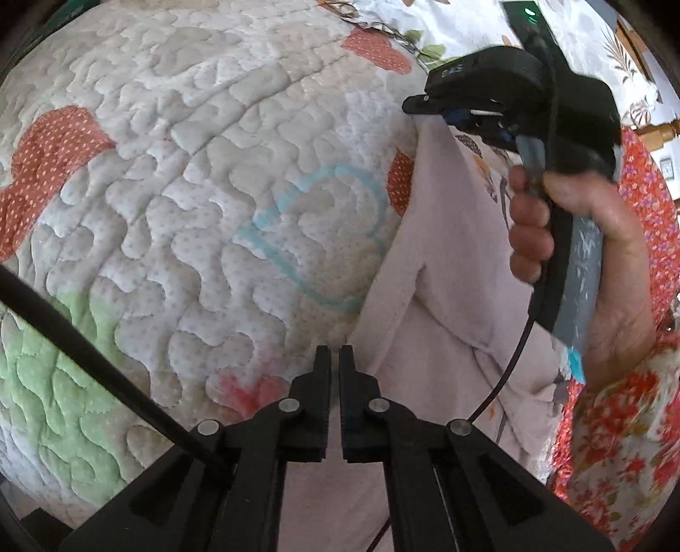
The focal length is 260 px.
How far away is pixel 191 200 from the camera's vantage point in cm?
10.2

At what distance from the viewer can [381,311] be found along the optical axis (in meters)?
0.127

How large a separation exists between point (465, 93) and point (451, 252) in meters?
0.103

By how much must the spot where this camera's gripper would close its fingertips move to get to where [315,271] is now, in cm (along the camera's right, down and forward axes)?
(-1.0, -4.1, 0.2)

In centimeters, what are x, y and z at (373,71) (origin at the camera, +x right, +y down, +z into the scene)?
(3.5, -19.9, 18.2)

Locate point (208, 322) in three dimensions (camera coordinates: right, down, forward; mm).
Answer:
(-53, 16, 99)

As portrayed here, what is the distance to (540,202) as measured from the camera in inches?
3.62

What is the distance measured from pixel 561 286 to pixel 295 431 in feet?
0.414

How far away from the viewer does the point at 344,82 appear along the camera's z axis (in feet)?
0.535

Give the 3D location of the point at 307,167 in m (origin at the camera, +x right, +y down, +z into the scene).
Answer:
(-0.016, -0.067, 0.139)

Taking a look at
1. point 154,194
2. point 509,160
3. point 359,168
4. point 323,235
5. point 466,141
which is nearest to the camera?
point 154,194

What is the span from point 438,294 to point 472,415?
0.312 feet

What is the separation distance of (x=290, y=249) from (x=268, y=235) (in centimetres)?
1.3

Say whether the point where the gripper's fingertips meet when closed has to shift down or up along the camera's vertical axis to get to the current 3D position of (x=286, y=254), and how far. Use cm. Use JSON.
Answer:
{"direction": "up", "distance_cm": 4.9}

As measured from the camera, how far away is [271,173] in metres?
0.127

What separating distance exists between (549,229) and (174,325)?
0.569 feet

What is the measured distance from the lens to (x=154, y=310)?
87 mm

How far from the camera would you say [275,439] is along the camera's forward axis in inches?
2.39

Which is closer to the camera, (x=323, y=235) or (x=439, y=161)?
(x=323, y=235)

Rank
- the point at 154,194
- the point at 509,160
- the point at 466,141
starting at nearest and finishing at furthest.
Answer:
the point at 154,194
the point at 466,141
the point at 509,160

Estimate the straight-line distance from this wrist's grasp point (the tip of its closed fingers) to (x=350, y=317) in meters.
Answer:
0.021

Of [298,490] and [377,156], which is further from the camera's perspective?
[377,156]

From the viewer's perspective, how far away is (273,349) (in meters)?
0.113

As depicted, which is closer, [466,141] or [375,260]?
[375,260]

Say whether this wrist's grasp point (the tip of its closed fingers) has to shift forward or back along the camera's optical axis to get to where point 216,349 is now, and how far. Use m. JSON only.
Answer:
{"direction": "back", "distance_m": 0.031}

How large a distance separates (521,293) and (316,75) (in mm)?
263

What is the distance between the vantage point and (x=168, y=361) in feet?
0.283
